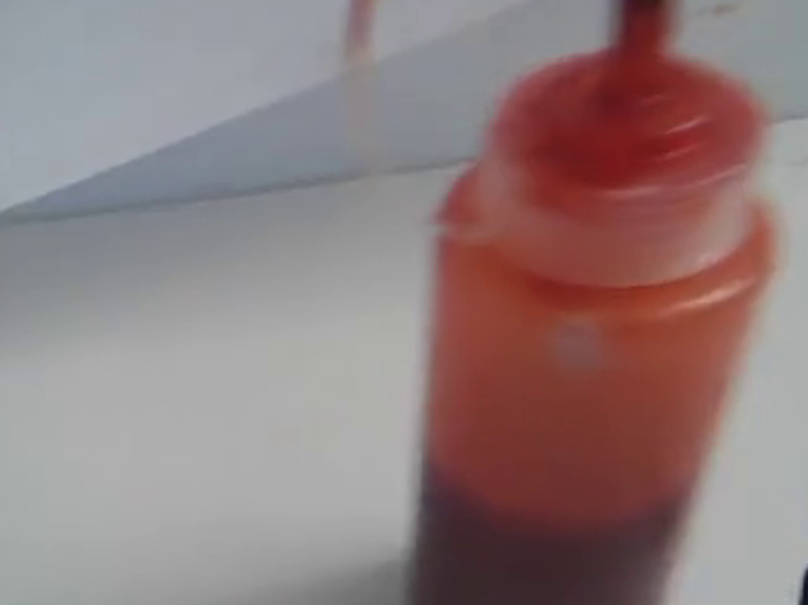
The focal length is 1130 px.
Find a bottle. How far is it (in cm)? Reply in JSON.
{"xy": [606, 236], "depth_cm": 20.7}
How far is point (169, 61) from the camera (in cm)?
37.6
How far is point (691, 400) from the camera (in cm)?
22.8
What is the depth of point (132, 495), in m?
0.37
